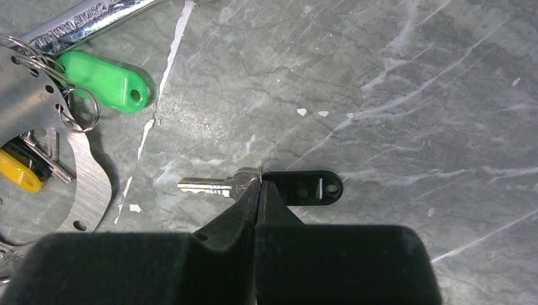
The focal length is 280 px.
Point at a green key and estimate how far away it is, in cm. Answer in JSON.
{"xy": [118, 88], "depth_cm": 13.7}
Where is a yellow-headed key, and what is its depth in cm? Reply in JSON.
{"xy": [16, 171], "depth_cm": 16.5}
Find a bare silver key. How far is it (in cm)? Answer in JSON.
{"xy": [60, 173], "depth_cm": 16.6}
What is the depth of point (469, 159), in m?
0.14
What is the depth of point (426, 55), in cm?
12.3
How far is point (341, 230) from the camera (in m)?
0.03
